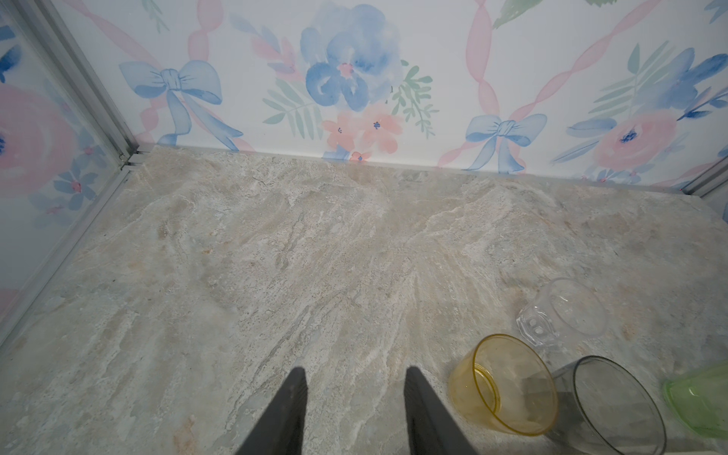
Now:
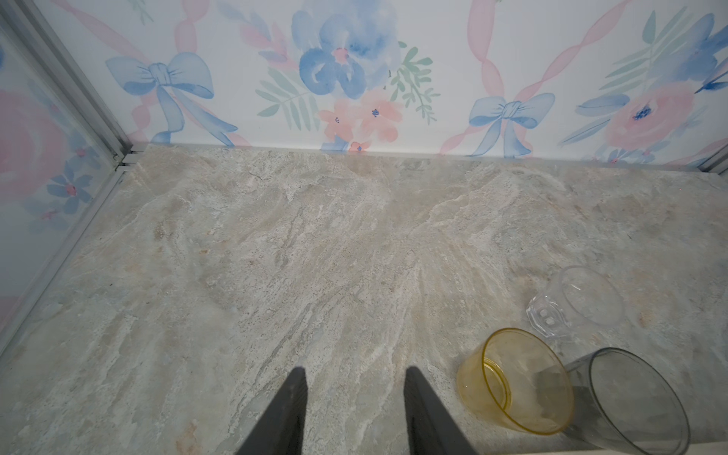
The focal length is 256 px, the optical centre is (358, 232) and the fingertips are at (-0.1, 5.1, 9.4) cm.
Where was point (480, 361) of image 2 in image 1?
[471, 366]
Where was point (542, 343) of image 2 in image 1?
[531, 350]
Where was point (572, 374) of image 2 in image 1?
[557, 380]
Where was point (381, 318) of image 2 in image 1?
[377, 322]
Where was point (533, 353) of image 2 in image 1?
[521, 359]
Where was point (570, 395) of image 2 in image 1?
[555, 399]
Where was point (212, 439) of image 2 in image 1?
[209, 435]
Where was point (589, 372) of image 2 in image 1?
[573, 379]
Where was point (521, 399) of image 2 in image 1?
[510, 404]
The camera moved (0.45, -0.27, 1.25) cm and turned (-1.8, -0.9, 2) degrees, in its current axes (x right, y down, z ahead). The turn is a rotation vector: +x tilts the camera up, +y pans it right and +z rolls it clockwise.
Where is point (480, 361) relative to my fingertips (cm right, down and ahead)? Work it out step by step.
Match in image 1: (471, 366)
Lens distortion: small
Without the rotation = (471, 366) rotated by (1.8, 0.9, -2) degrees = (478, 353)
Parallax in y = 353 - 361 = -8 px, too small to triangulate
Depth ≈ 21.6 cm
Right of the camera ≈ 10.3 cm
Down from the camera ≈ 10.2 cm
Offset = (right, down, depth) - fingertips = (10.3, 10.2, 21.6) - (-0.1, 5.1, 9.4) = (10.4, 5.1, 12.2) cm
Between the fingers? no
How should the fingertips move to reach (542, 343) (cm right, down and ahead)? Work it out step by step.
Match in image 1: (531, 350)
Lens distortion: small
Without the rotation = (531, 350) rotated by (1.8, 0.9, -2) degrees = (538, 335)
Parallax in y = 335 - 343 = -8 px, too small to triangulate
Depth ≈ 23.0 cm
Right of the camera ≈ 16.6 cm
Down from the camera ≈ 9.3 cm
Offset = (right, down, depth) - fingertips = (16.6, 9.3, 23.0) - (-0.1, 5.1, 9.4) = (16.7, 4.2, 13.6) cm
Between the fingers? no
